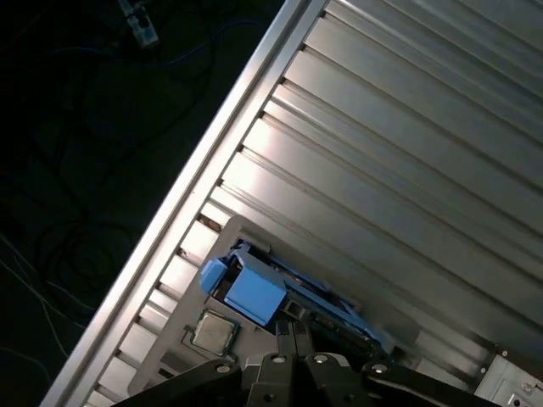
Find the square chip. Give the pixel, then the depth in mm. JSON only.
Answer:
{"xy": [213, 331], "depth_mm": 313}

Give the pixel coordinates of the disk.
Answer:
(327,310)

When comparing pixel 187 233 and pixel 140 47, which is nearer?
pixel 187 233

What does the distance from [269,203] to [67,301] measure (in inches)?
44.58

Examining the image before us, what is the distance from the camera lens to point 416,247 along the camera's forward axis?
33.4cm

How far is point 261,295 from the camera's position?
6.87 inches

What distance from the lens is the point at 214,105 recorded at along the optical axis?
1144mm

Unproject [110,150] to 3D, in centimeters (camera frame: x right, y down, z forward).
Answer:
(-54.8, -19.6, 113.8)

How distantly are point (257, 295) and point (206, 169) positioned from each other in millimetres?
191

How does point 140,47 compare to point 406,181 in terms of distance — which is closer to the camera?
point 406,181

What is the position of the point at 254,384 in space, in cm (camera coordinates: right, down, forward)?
(-0.5, 4.9, 9.3)

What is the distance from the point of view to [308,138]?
0.335m

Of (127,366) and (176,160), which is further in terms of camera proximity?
(176,160)

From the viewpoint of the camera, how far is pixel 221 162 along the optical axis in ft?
1.097

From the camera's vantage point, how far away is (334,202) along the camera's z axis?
1.098ft

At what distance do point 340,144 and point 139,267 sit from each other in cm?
23.5

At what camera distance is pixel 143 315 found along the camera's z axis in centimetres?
33.4

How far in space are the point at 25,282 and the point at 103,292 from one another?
0.277m

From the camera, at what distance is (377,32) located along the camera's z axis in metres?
0.336

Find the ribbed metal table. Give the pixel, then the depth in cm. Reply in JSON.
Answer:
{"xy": [407, 127], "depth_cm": 33.5}
